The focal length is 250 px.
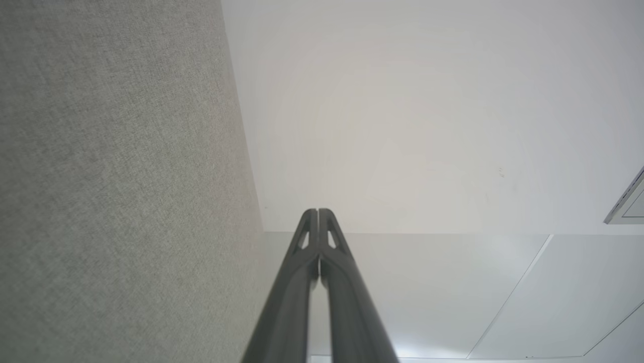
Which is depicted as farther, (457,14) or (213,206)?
(457,14)

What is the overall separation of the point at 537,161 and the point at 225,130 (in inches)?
25.45

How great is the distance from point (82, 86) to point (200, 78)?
12.9 cm

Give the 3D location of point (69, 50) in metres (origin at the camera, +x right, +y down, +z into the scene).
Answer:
(-0.130, -0.060, 0.119)

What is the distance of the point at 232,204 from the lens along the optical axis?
0.328m

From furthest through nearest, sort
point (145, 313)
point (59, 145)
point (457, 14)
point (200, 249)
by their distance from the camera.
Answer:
point (457, 14) > point (200, 249) > point (145, 313) > point (59, 145)

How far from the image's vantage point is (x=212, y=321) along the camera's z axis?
0.269 m

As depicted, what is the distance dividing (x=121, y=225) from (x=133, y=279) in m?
0.040

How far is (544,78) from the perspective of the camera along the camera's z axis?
44.5 centimetres

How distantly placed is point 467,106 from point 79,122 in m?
0.563

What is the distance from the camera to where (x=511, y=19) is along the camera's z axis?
0.409 meters

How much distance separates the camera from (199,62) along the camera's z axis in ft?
0.803

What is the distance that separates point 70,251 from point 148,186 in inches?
2.43

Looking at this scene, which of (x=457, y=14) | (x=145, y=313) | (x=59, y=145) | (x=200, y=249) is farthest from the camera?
(x=457, y=14)

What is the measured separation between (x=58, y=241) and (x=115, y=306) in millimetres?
60

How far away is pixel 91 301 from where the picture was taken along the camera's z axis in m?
0.131

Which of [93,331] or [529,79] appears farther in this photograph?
[529,79]

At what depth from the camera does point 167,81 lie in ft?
0.642

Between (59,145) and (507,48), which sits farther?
(507,48)

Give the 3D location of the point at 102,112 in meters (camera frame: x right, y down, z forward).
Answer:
(-0.128, -0.032, 0.138)

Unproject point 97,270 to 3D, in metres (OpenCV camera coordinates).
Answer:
(-0.130, 0.060, 0.134)

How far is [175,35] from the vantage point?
0.676 ft

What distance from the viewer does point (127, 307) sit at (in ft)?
0.507
